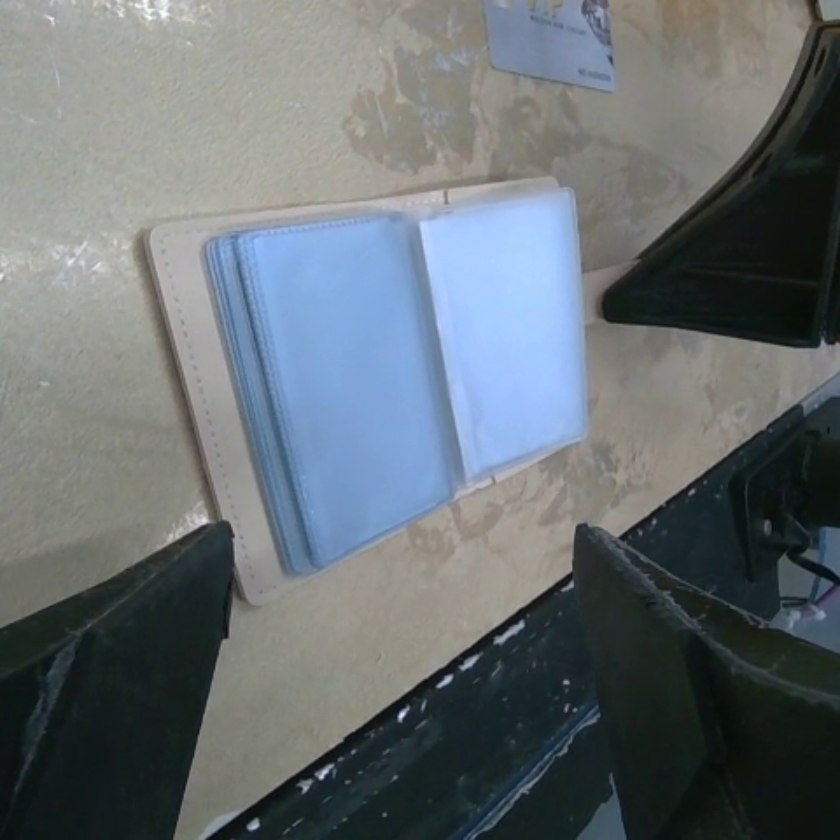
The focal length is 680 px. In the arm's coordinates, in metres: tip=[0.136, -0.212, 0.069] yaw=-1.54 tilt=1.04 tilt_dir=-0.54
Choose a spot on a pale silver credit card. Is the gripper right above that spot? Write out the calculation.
Pale silver credit card: pixel (545, 39)
Going straight down, the gripper lands at: (280, 511)
Gap right in the image ≈ 0.122 m
Gap up in the image ≈ 0.176 m
Image right, in the arm's axes = (cos(yaw), sin(yaw)) = (cos(-1.54), sin(-1.54)) = (0.031, -1.000)
Image up, in the arm's axes = (-sin(yaw), cos(yaw)) = (1.000, 0.031)
Move = gap right × image right + gap up × image up = 0.122 × (0.031, -1.000) + 0.176 × (1.000, 0.031) = (0.180, -0.117) m
Goal = tip + move = (0.136, -0.212) + (0.180, -0.117) = (0.316, -0.329) m
Length of the move = √(0.180² + (-0.117)²) = 0.215 m
Lined up (within 0.02 m)? 0.215 ≥ 0.02, so no
